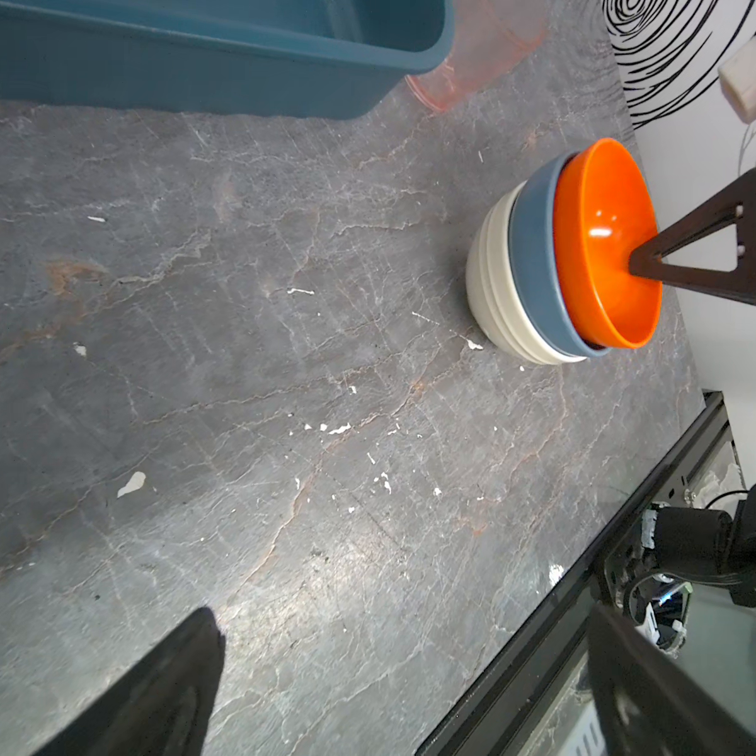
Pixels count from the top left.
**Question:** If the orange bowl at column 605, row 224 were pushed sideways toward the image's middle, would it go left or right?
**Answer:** left

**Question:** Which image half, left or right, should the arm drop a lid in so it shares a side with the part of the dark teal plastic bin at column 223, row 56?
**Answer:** left

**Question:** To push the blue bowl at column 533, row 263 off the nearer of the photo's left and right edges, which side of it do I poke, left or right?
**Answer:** left

